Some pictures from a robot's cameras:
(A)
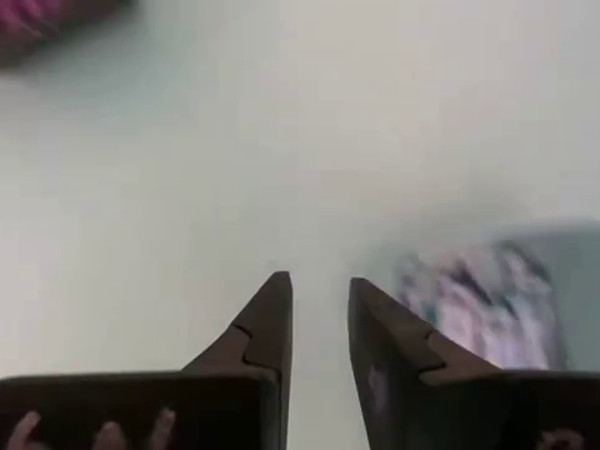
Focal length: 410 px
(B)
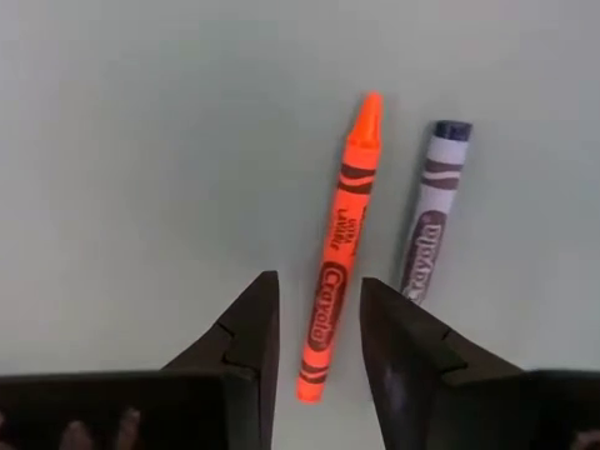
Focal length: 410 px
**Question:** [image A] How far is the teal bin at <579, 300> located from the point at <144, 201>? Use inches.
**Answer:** 9.3

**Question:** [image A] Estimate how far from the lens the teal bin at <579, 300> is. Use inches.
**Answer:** 8.4

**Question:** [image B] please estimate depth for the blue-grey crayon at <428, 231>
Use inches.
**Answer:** 4.1

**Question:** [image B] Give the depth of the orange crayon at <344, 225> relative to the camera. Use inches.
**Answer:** 4.2

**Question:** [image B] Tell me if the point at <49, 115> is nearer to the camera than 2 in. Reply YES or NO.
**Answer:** NO

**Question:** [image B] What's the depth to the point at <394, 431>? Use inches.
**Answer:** 3.1

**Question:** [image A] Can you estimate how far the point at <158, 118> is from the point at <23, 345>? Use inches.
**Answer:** 6.1

